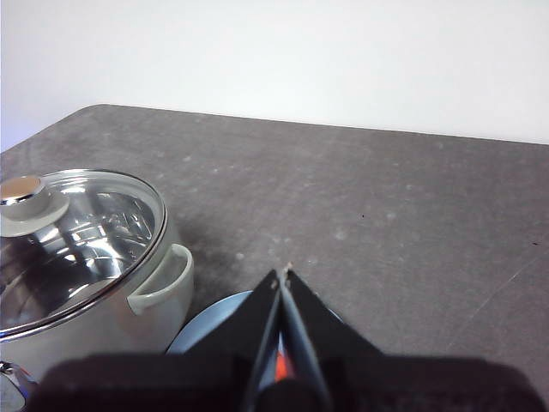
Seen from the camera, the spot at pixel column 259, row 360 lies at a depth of 8.3 cm.
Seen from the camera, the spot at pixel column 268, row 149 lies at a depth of 74.7 cm.
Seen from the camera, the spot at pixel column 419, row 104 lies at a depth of 72.4 cm.
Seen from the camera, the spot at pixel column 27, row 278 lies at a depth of 43.7 cm.
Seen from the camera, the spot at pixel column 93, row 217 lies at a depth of 46.3 cm.
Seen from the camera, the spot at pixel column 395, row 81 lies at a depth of 71.5 cm.
